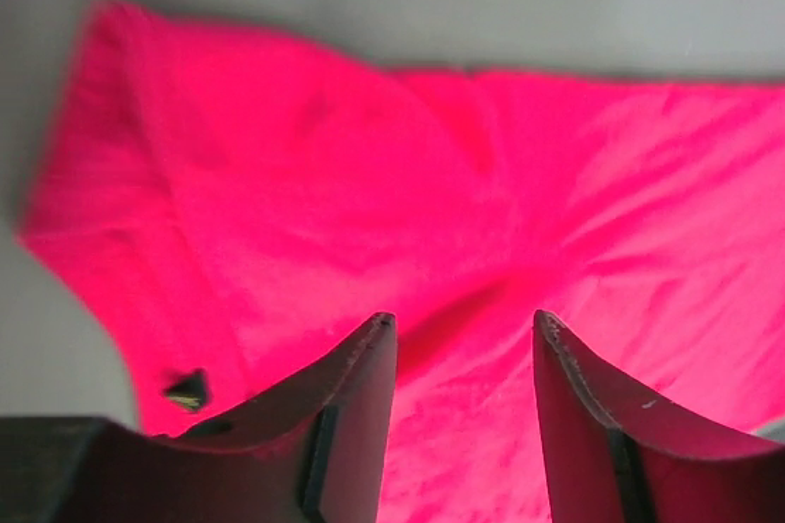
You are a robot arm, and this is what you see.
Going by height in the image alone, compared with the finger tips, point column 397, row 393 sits lower.
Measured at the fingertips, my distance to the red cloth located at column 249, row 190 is 9 centimeters.
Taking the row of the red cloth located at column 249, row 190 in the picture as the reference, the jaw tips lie below it.
